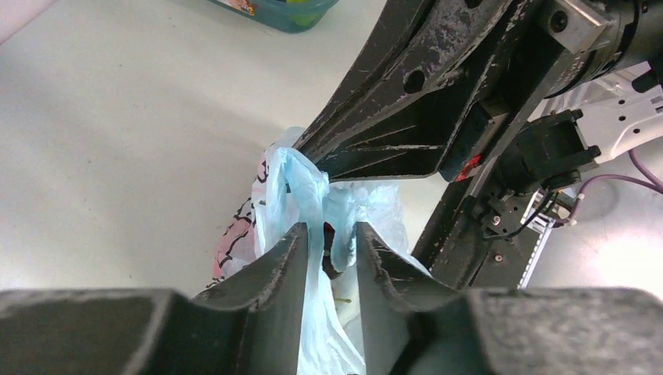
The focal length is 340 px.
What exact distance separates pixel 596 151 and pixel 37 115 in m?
0.741

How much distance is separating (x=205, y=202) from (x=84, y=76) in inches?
11.36

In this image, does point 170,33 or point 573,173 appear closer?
point 573,173

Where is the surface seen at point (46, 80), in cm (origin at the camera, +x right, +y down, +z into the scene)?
(-44.2, -16.5, 51.2)

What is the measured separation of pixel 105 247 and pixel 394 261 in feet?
1.573

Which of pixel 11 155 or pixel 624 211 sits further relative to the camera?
pixel 624 211

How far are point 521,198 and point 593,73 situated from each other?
39.1 centimetres

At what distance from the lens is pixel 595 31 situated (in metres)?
0.101

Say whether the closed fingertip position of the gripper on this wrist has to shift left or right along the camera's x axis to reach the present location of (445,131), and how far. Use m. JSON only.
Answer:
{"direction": "right", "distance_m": 0.052}

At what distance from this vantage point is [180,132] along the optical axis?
19.82 inches

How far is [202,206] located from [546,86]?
44.2 centimetres

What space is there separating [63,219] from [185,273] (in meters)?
0.185

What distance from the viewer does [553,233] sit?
1.642ft

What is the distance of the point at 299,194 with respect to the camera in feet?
0.484

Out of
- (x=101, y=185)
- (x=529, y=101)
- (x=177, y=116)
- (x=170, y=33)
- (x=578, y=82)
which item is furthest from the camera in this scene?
(x=170, y=33)

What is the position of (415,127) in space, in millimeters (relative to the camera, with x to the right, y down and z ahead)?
(39, -29, 162)

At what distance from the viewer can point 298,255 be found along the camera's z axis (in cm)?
11.3

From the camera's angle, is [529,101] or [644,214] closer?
[529,101]

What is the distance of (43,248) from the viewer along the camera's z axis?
440 mm

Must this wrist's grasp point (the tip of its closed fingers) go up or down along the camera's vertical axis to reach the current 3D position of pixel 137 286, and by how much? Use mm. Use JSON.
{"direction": "down", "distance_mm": 109}

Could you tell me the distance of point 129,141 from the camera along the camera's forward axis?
493mm

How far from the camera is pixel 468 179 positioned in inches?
20.68

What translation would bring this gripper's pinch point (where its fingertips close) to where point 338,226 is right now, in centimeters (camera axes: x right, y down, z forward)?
(0.4, 0.0, 1.5)

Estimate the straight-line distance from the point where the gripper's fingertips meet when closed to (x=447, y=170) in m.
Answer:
0.069

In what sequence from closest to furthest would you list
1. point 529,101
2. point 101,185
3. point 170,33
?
point 529,101 < point 101,185 < point 170,33

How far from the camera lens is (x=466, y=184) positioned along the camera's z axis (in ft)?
1.710

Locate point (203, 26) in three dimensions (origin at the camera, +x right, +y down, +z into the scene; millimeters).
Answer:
(-220, -273, 563)
